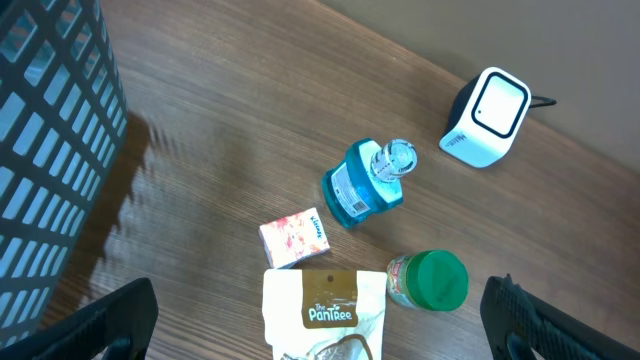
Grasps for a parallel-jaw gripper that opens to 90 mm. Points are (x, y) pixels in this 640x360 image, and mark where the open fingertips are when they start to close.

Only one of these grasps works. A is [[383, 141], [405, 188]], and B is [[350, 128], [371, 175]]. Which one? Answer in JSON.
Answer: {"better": "A", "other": "finger_hits_object"}

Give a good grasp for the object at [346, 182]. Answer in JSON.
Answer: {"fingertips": [[356, 138], [413, 197]]}

